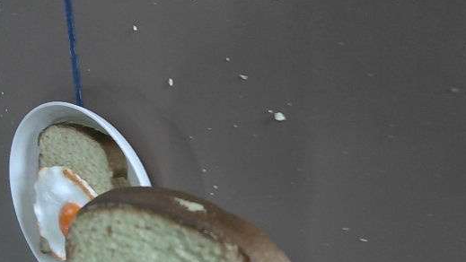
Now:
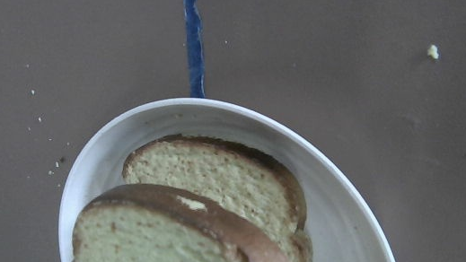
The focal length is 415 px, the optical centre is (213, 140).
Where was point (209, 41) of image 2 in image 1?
[82, 69]
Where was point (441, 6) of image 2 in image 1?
[172, 59]
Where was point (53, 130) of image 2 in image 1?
[13, 117]
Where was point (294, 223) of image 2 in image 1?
[111, 172]
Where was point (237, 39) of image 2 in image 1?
[93, 69]
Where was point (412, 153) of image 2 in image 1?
[169, 136]
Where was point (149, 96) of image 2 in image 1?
[57, 99]
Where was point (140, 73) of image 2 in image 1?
[52, 85]
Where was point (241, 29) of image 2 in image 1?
[95, 63]
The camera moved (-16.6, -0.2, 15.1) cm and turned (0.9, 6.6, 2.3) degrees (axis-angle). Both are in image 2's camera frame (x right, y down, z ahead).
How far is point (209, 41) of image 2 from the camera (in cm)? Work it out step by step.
In image 1: (82, 69)
Lens distortion: small
With the camera's turn undone = (82, 69) rotated by (-0.9, -6.6, -2.3) degrees = (25, 79)
Disparity in x = 25 − 209 = -184 px
Pixels from centre = 25 − 213 = -188 px
Depth = (focal length × move right − pixels from centre × move ahead) / disparity = (415 × (-16.6) − (-188) × 15.1) / (-184) = (-6889 − (-2838.8)) / (-184) = -4050.2 / (-184) = 22.0 cm
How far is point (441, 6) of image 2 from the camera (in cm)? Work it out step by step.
In image 1: (172, 59)
Lens distortion: small
With the camera's turn undone = (172, 59) rotated by (-0.9, -6.6, -2.3) degrees = (120, 67)
Disparity in x = 120 − 441 = -321 px
Pixels from centre = 120 − 213 = -93 px
Depth = (focal length × move right − pixels from centre × move ahead) / disparity = (415 × (-16.6) − (-93) × 15.1) / (-321) = (-6889 − (-1404.3)) / (-321) = -5484.7 / (-321) = 17.1 cm
